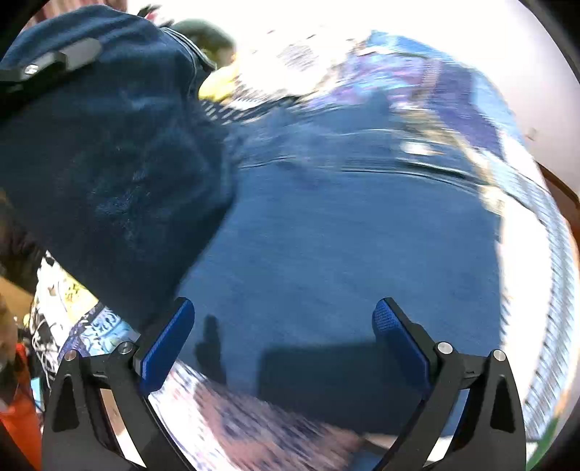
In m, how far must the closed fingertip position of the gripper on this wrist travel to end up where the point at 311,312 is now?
0.030

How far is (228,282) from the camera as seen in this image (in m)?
0.176

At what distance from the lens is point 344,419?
0.103 metres

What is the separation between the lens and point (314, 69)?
0.389 meters

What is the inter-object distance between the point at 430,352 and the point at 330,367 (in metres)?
0.078

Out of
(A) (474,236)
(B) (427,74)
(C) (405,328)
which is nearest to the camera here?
(C) (405,328)

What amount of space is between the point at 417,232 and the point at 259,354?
0.150m

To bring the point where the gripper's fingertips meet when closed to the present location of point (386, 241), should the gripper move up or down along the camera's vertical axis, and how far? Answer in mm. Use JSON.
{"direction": "up", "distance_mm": 35}

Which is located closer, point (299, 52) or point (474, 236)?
point (474, 236)

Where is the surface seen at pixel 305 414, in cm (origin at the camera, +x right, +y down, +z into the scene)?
(1.4, 11.1, 11.0)

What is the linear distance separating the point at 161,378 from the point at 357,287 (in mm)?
131

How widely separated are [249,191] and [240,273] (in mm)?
95

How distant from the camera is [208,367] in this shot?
0.453 feet

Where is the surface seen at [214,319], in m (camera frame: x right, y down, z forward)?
(-0.053, 0.061, 0.158)

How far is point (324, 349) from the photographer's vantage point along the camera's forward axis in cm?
13.3

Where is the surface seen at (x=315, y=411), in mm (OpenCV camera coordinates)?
(21, 109, 110)

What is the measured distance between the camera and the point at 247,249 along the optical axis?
0.626ft

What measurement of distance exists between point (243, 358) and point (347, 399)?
0.077 meters

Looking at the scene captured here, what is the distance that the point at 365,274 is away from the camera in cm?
15.2

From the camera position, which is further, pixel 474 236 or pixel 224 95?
pixel 224 95

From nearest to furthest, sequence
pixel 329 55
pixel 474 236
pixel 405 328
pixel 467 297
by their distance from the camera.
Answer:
pixel 405 328, pixel 467 297, pixel 474 236, pixel 329 55

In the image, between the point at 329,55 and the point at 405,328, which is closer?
the point at 405,328

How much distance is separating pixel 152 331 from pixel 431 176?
9.28 inches

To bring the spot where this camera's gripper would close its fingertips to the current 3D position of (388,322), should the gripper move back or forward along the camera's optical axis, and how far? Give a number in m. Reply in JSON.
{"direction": "back", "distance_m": 0.033}

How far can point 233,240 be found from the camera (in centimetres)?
20.1

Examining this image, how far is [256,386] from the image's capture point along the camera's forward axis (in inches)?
4.98

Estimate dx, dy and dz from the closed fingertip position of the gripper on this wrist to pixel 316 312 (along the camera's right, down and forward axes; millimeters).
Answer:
(22, 14, 19)
